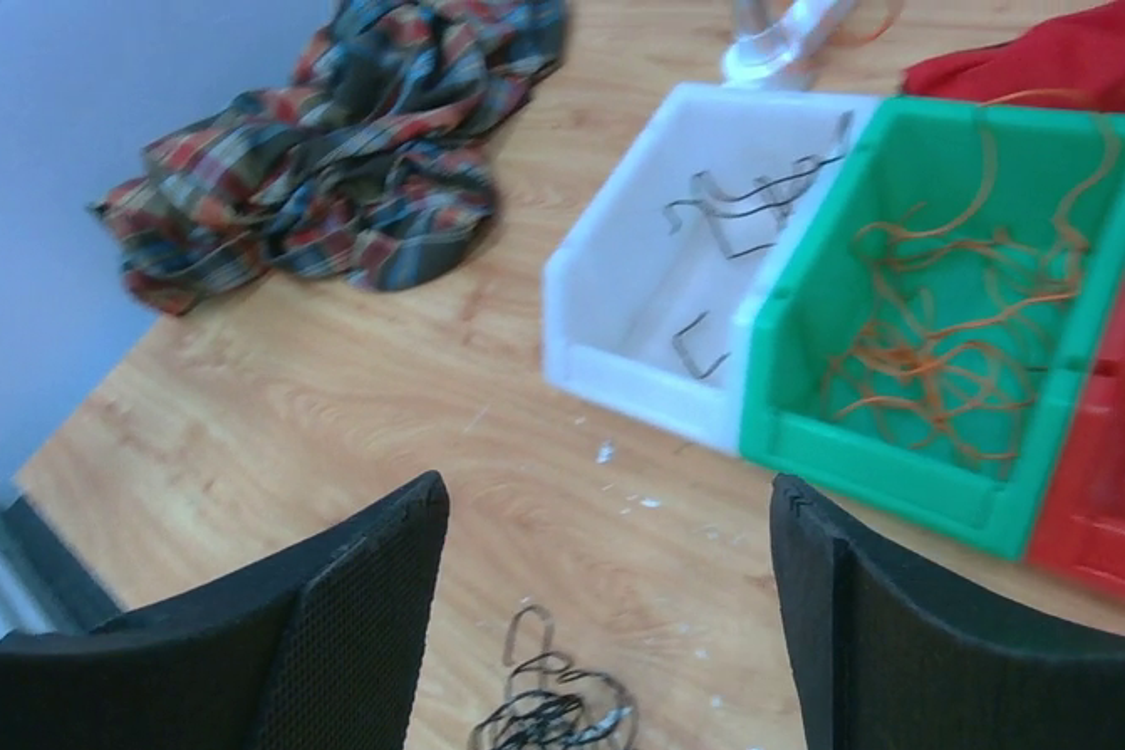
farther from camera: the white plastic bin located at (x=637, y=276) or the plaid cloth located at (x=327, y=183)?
the plaid cloth

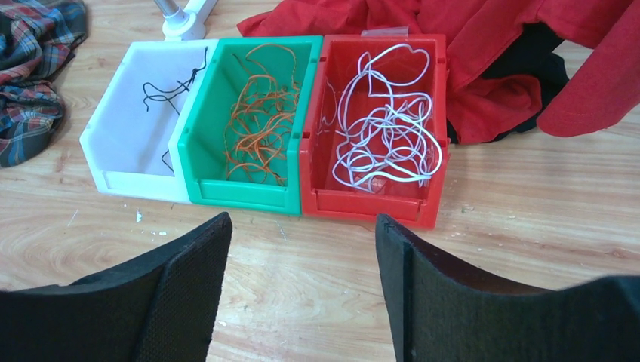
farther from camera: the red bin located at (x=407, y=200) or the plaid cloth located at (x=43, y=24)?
the plaid cloth

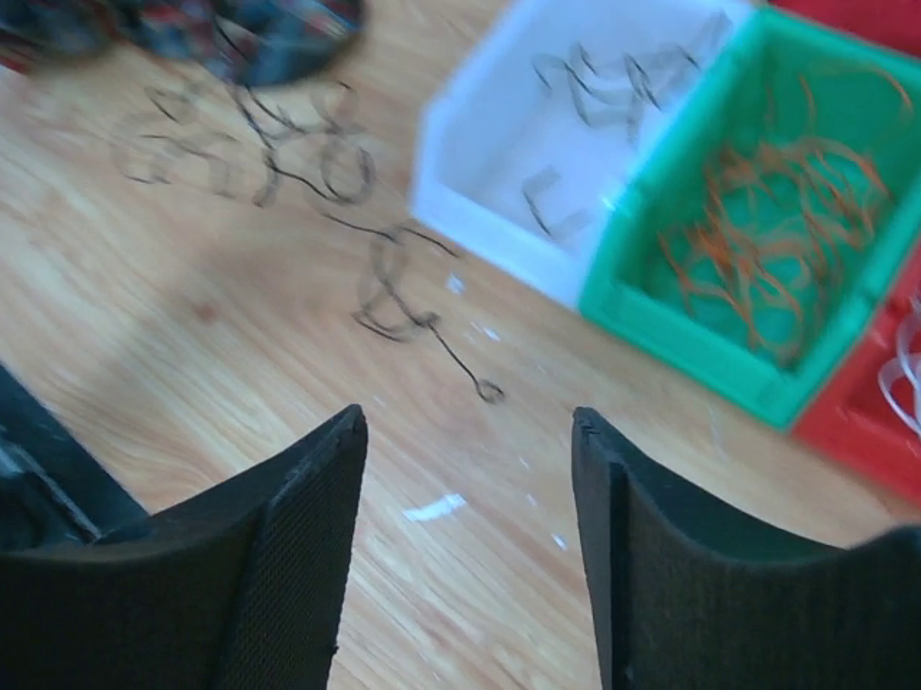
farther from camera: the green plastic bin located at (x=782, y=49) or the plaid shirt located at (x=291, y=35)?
the plaid shirt

